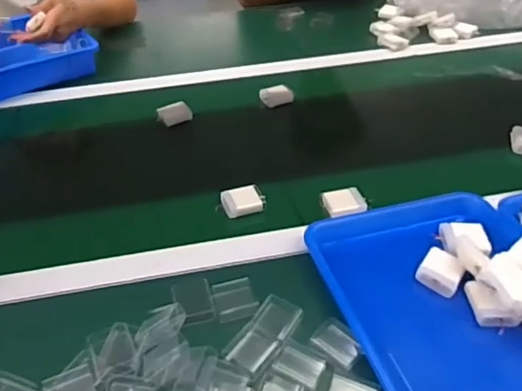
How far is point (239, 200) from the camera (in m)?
0.698
